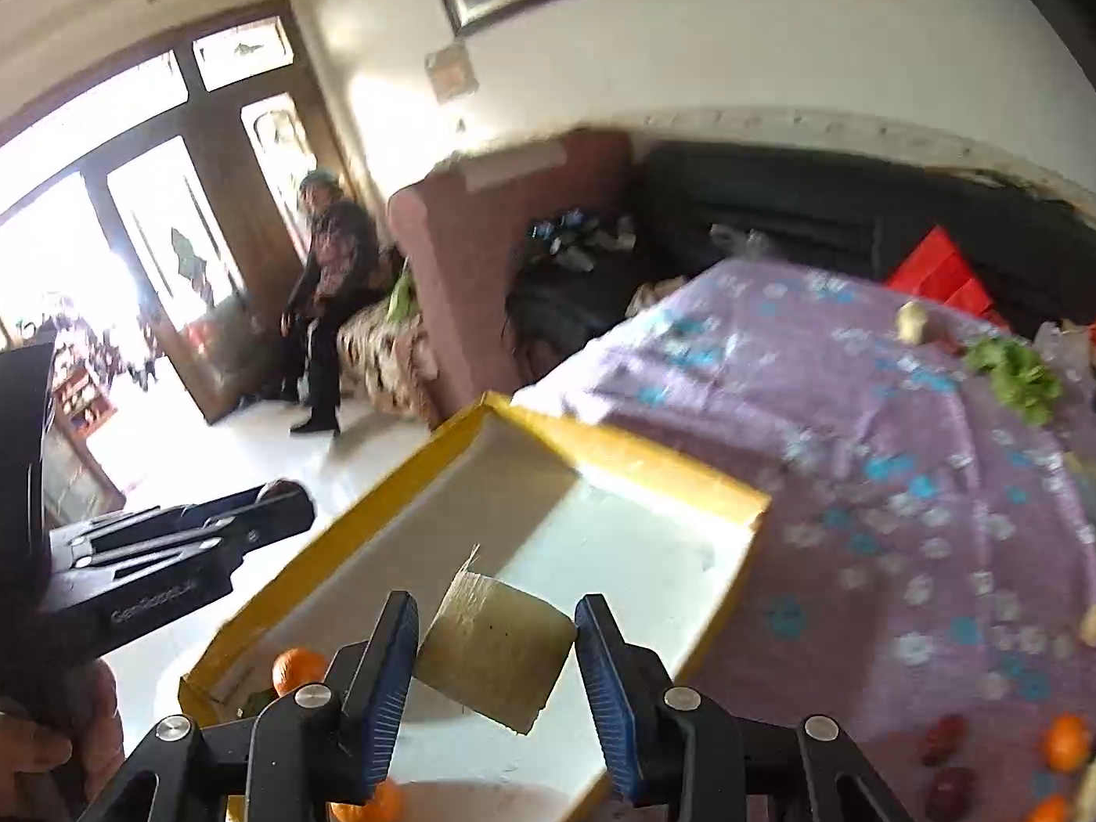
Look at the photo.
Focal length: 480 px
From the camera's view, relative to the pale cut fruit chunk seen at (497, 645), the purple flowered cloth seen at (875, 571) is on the right.
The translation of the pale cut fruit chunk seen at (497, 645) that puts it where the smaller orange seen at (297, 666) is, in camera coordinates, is 4 in to the left, 3 in down and 5 in forward.
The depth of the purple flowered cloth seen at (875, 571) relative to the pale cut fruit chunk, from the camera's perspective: farther.
